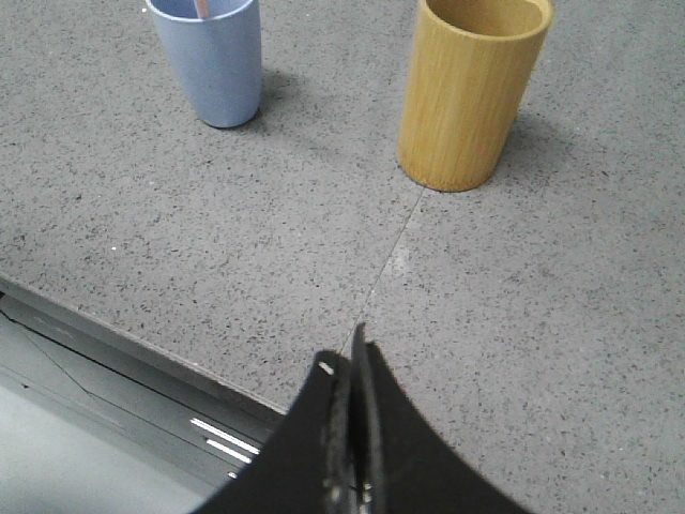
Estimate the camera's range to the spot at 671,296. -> approximately 14.0 in
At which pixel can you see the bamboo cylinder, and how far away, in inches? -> 471,90, 12.9 in
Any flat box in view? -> no
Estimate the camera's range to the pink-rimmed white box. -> I can't tell, because I don't see any pink-rimmed white box.
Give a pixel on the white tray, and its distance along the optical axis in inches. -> I can't find the white tray in this picture.
